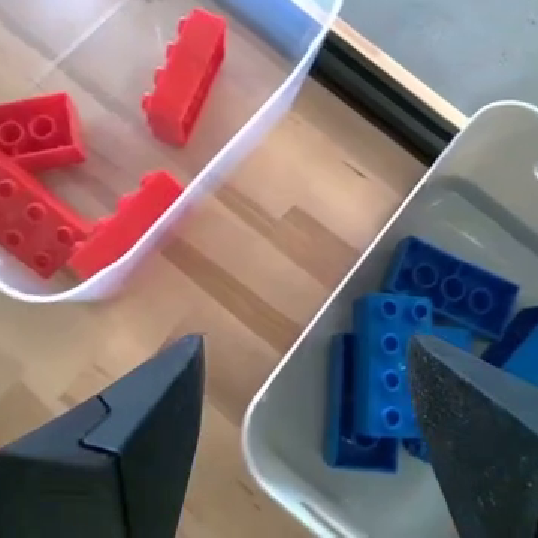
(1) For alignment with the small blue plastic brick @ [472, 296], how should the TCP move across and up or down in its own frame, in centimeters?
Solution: Shift 10 centimeters to the right and 5 centimeters down.
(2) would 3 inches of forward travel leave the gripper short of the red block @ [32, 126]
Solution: Yes.
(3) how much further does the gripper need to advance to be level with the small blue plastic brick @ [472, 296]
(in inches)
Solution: Still 5 inches.
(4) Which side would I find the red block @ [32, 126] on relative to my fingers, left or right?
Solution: It's left for the red block @ [32, 126].
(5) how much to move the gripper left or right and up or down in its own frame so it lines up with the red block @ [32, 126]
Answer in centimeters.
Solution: To center the red block @ [32, 126] on the tool axis, the gripper moves 13 centimeters to the left and 4 centimeters up.
